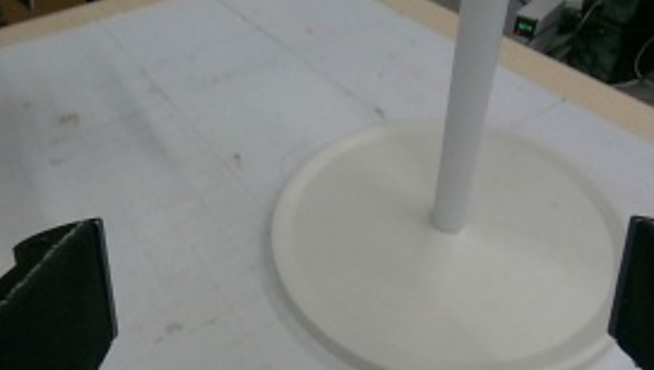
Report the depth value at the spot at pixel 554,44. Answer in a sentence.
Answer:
The depth of the spot at pixel 554,44 is 1.726 m.
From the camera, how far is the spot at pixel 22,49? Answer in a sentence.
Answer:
The picture puts the spot at pixel 22,49 at a depth of 0.522 m.
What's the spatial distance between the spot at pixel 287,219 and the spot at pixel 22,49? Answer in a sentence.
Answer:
Going straight from the spot at pixel 287,219 to the spot at pixel 22,49 covers 0.385 m.
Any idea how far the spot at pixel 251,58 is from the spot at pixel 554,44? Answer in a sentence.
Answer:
The direct distance between the spot at pixel 251,58 and the spot at pixel 554,44 works out to 1.506 m.
